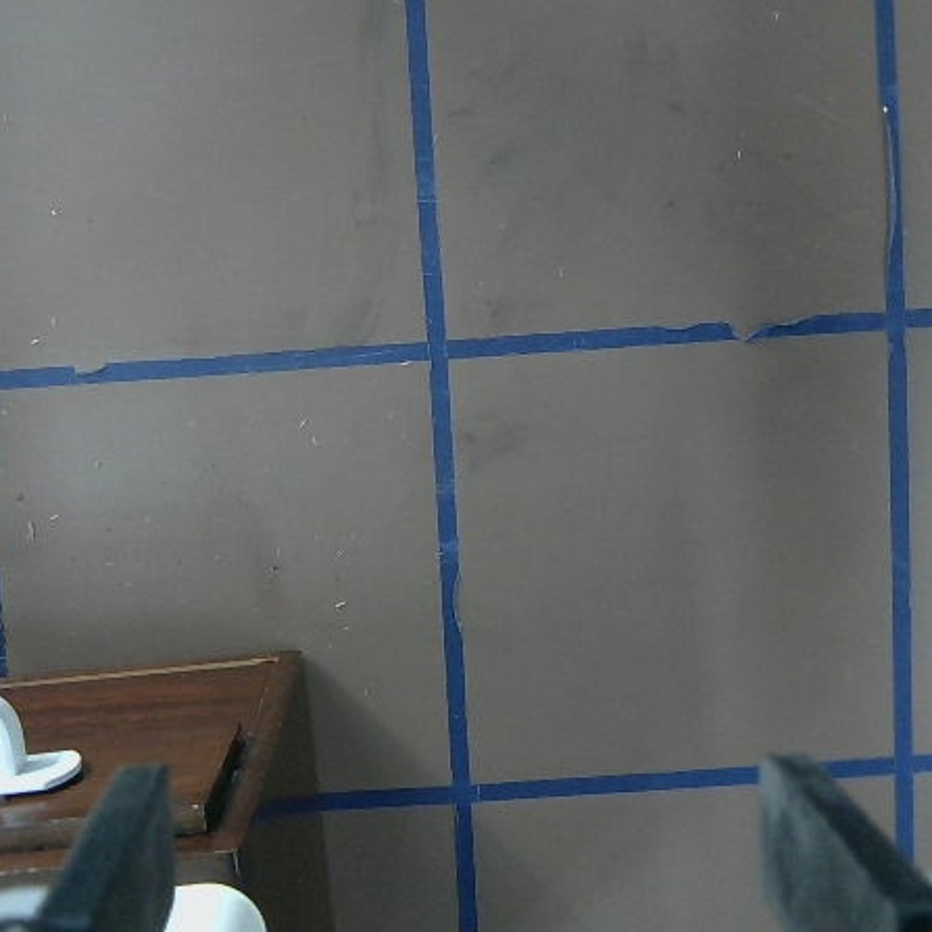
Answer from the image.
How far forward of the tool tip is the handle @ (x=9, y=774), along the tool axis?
Roughly 20.7cm
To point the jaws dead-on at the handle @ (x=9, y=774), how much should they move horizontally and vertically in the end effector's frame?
Left 16.1cm and down 9.8cm
